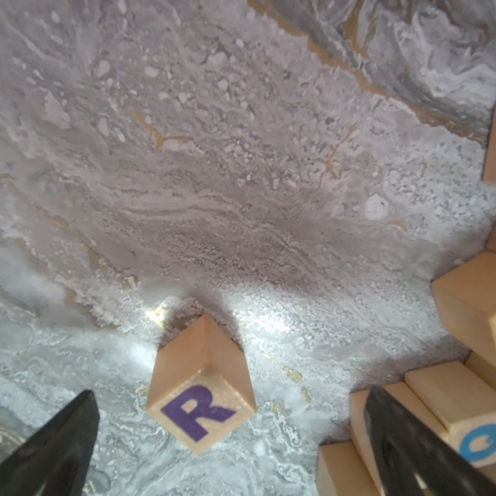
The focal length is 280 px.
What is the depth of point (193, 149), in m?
0.102
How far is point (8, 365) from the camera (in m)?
0.118
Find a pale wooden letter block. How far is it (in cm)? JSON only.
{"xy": [201, 400], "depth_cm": 9.9}
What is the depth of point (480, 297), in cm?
11.1
